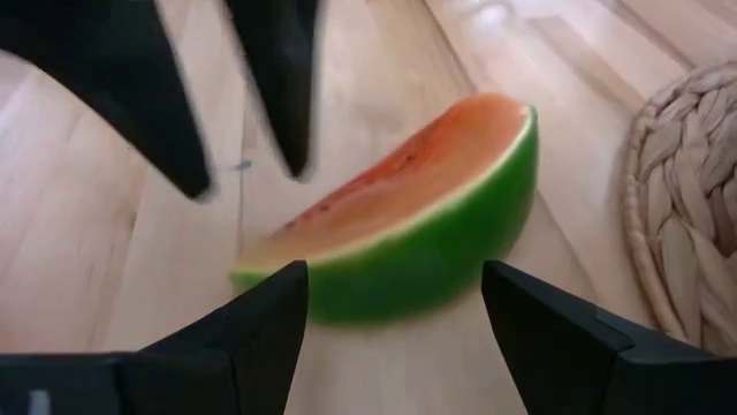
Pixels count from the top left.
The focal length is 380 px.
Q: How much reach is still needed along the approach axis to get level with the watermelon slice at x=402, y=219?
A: 1.3 centimetres
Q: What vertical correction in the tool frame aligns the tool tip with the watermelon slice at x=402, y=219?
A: up: 1.2 centimetres
